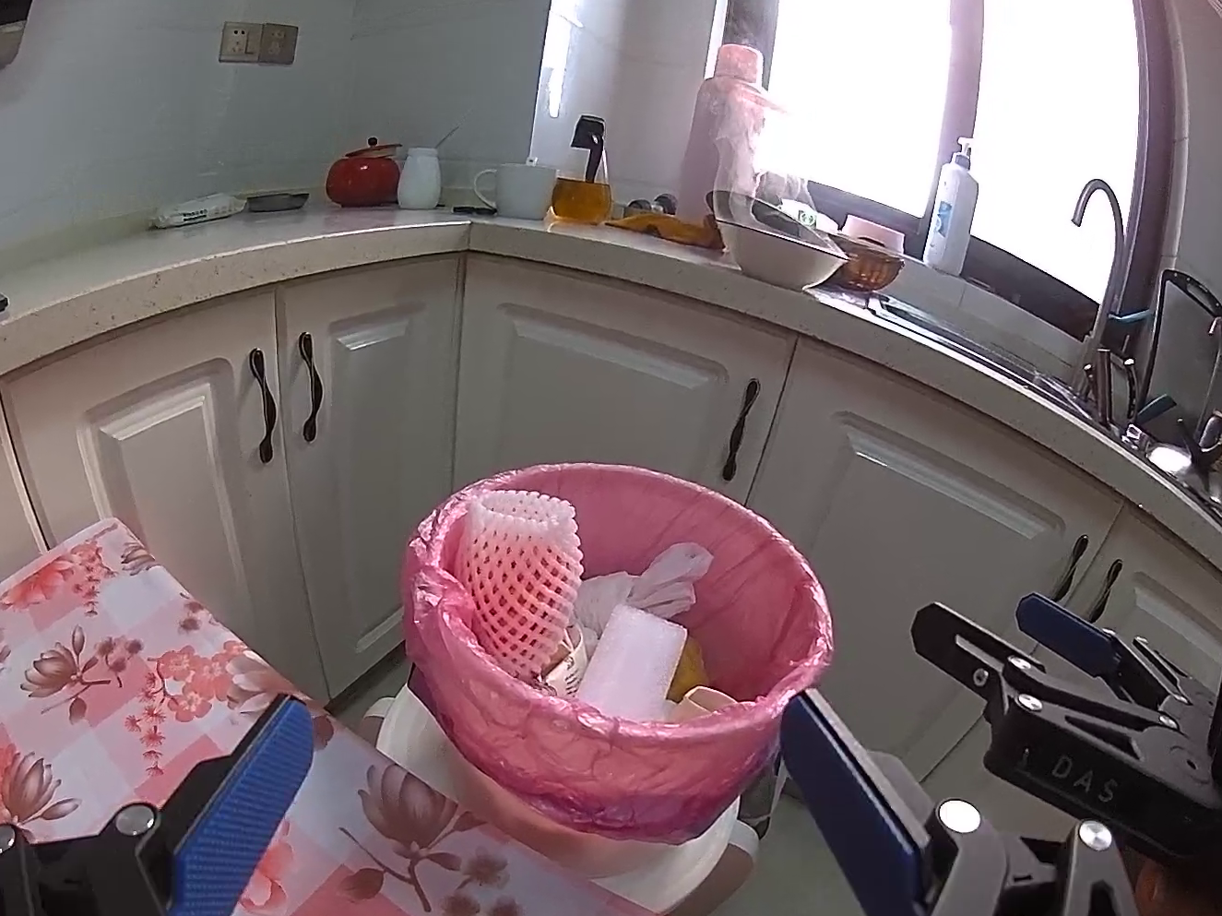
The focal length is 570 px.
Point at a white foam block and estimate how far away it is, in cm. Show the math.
Position in the image: (629, 676)
Opposite edges: (595, 651), (671, 680)
Span in the image = √((671 − 595)² + (680 − 651)²) = 81 px
True span ≈ 5.1 cm
Distance from the camera = focal length × true span ÷ span in the image = 570 × 5.1 ÷ 81 = 35.9 cm
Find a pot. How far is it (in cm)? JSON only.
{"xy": [367, 177], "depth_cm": 81.4}
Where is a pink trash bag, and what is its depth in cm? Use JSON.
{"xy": [623, 780], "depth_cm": 24.7}
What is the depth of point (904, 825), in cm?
6.7
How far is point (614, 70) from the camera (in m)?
0.855
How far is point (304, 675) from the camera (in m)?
0.786
